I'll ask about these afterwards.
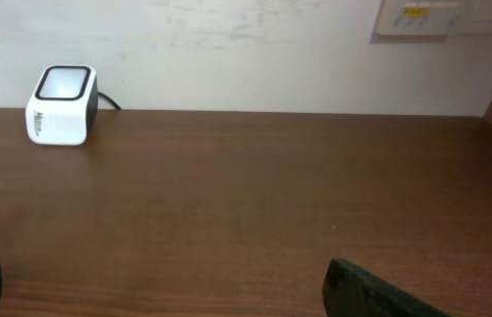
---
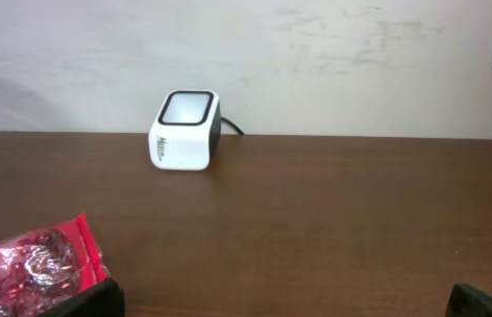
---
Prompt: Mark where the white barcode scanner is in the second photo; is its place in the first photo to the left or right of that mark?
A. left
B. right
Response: A. left

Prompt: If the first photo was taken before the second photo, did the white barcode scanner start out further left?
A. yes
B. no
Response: A. yes

